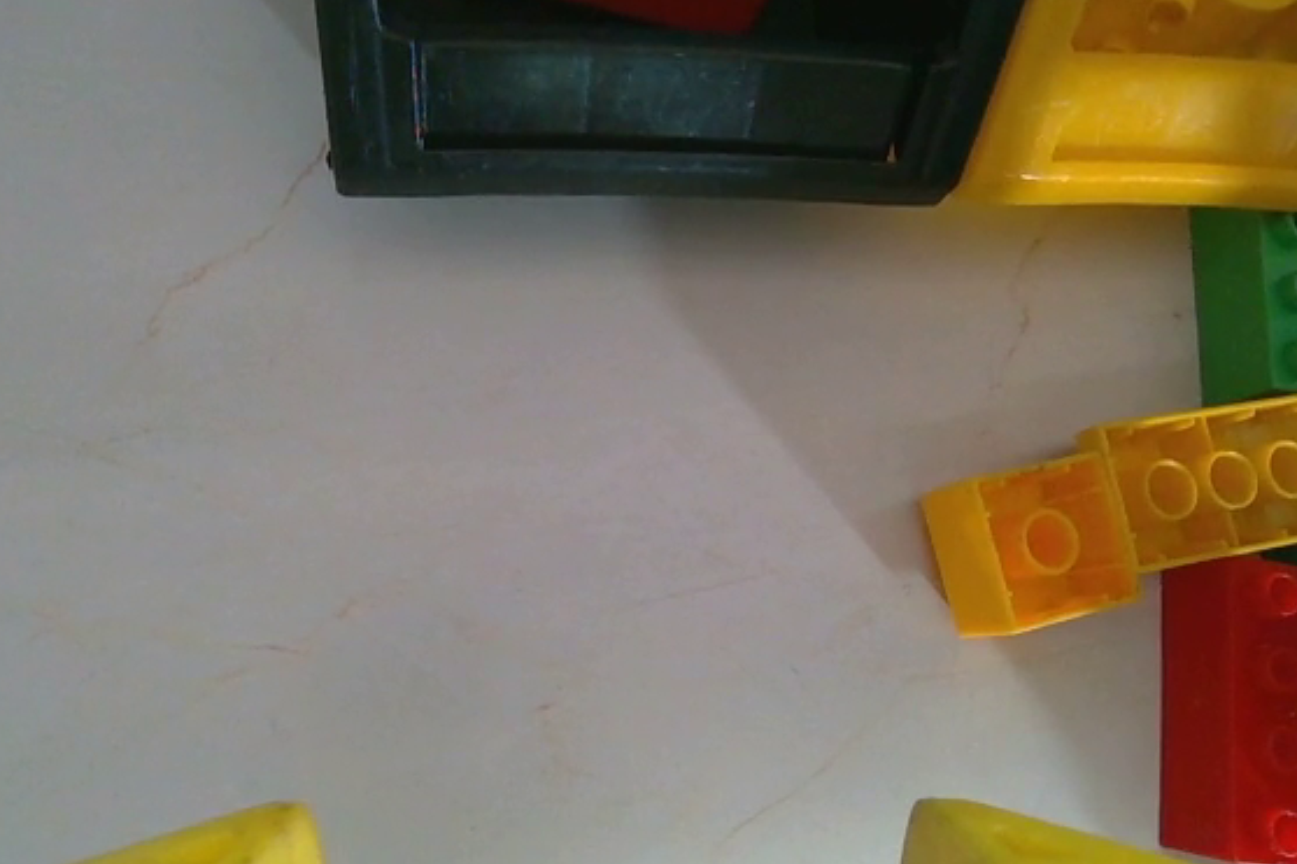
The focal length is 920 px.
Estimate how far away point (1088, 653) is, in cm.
20.4
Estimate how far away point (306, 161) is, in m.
0.186
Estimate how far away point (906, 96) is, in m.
0.169
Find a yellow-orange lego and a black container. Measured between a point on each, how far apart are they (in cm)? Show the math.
Yellow-orange lego: pixel (1144, 511), depth ≈ 18.9 cm
Black container: pixel (643, 115), depth ≈ 16.3 cm
Gap across the image ≈ 12.7 cm
Depth gap = 18.9 − 16.3 = 2.6 cm
Straight-line distance = √(gap across the image² + depth gap²) = √(12.7² + 2.6²) = 13.0 cm
